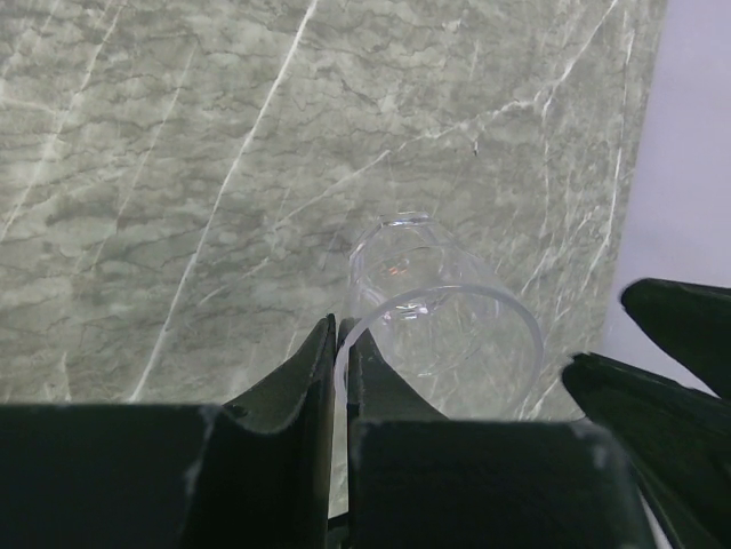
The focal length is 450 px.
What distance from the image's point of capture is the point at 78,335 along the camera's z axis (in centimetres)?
21.0

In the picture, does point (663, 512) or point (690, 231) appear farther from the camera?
point (690, 231)

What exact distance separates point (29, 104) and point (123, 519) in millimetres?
215

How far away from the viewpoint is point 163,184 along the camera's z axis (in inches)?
8.58

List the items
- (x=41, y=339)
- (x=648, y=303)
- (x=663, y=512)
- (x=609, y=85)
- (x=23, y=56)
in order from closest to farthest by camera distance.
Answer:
(x=663, y=512)
(x=648, y=303)
(x=23, y=56)
(x=41, y=339)
(x=609, y=85)

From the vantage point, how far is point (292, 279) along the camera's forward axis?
0.269m

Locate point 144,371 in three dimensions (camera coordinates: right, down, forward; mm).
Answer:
(-114, 49, 230)

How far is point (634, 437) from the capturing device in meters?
0.106

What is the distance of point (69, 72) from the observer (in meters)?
0.187

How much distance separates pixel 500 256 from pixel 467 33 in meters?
0.173

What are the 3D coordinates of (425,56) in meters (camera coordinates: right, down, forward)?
(0.040, -0.145, 0.292)

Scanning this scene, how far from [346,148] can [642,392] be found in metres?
0.214

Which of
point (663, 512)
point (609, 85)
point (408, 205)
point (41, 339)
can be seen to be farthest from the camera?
point (609, 85)

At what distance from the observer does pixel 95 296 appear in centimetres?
21.0

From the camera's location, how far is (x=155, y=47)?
0.669 ft

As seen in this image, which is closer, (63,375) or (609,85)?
(63,375)

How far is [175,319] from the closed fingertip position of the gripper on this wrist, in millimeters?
126

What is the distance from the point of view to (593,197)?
447 millimetres

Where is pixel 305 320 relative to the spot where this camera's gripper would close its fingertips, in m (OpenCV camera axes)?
(-0.031, 0.009, 0.131)

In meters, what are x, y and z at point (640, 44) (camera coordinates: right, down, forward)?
(0.275, -0.232, 0.440)

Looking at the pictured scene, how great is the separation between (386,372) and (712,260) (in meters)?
0.497

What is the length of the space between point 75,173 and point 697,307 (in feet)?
0.780

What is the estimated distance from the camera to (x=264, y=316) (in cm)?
26.3

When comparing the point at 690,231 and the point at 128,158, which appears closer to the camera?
the point at 128,158

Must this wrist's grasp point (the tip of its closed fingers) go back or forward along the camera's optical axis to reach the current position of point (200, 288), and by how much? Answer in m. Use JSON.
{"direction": "forward", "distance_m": 0.089}

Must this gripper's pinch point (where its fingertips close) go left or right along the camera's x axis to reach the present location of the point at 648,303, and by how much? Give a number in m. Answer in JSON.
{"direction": "right", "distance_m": 0.090}
